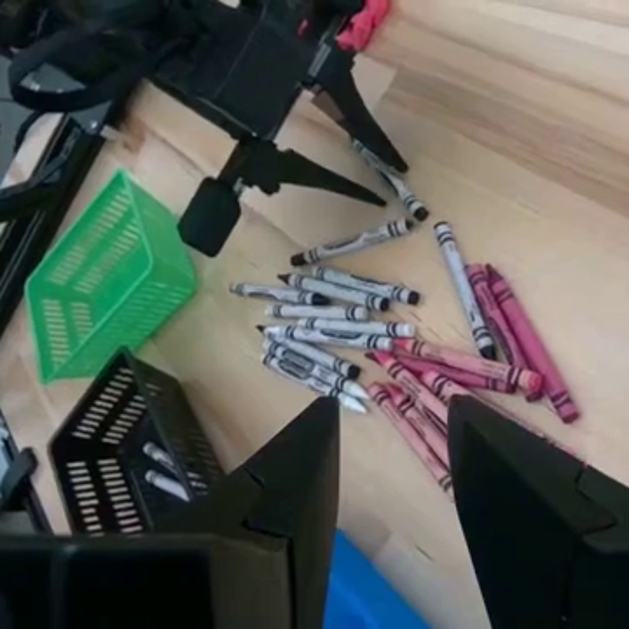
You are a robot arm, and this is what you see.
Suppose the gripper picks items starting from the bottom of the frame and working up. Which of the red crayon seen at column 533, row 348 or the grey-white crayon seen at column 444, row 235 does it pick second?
The grey-white crayon.

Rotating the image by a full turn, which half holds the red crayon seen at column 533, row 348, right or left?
Right.

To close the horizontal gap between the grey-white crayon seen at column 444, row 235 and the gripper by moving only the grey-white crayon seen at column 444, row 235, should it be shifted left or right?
Left.

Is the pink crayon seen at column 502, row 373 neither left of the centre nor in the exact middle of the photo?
Yes.

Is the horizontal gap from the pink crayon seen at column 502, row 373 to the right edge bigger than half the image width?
No.

